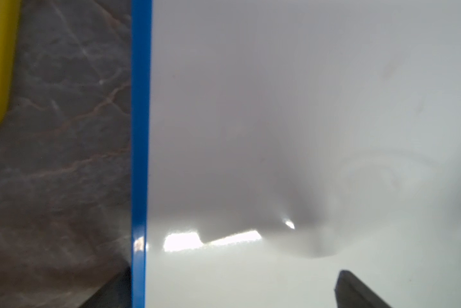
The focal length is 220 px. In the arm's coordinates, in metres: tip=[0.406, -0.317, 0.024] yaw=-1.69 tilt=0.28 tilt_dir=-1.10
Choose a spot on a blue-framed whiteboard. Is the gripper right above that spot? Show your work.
Blue-framed whiteboard: pixel (284, 106)
Going straight down, the gripper lands at: (225, 276)
Offset right in the image: about 0.021 m
Offset up in the image: about 0.071 m
Image right, in the arm's axes = (cos(yaw), sin(yaw)) = (cos(-1.69), sin(-1.69)) = (-0.119, -0.993)
Image up, in the arm's axes = (-sin(yaw), cos(yaw)) = (0.993, -0.119)
Move = offset right * image right + offset up * image up = 0.021 * (-0.119, -0.993) + 0.071 * (0.993, -0.119) = (0.068, -0.029) m
Goal = tip + move = (0.406, -0.317) + (0.068, -0.029) = (0.474, -0.346) m
Length of the move = sqrt(0.068^2 + (-0.029)^2) = 0.074 m
Lined up (within 0.02 m)? 0.074 >= 0.02, so no
